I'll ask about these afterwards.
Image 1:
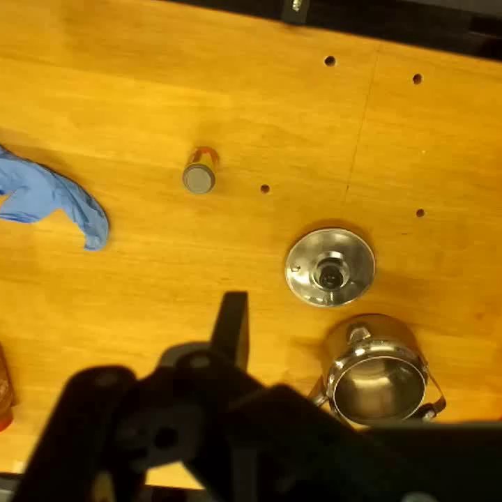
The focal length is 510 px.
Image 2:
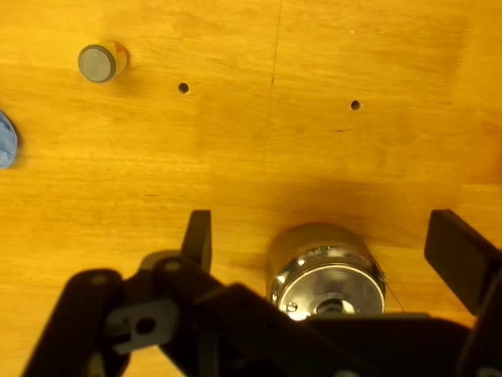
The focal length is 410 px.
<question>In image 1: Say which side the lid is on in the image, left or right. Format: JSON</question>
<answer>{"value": "right"}</answer>
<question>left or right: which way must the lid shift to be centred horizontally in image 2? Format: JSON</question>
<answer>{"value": "right"}</answer>
